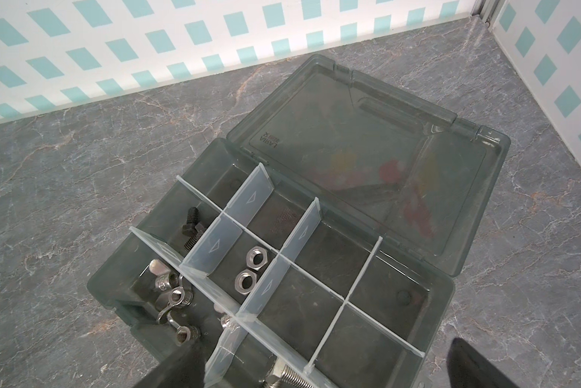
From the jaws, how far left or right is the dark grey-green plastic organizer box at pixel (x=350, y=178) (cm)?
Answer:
right: 3.5 centimetres
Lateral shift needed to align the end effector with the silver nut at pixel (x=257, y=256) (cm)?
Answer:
left: 7.5 centimetres
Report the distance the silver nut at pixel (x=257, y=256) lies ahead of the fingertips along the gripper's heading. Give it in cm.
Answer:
17.7 centimetres
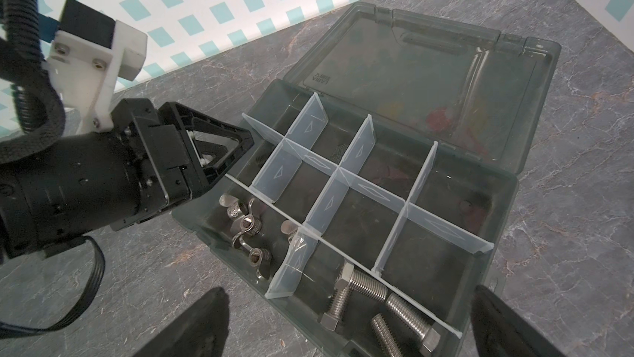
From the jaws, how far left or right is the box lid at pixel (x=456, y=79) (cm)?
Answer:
right: 14.5 centimetres
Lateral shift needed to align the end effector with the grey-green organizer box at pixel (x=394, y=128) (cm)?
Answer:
right: 5.0 centimetres
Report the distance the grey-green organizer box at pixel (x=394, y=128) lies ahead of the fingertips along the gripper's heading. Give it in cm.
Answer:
19.1 centimetres
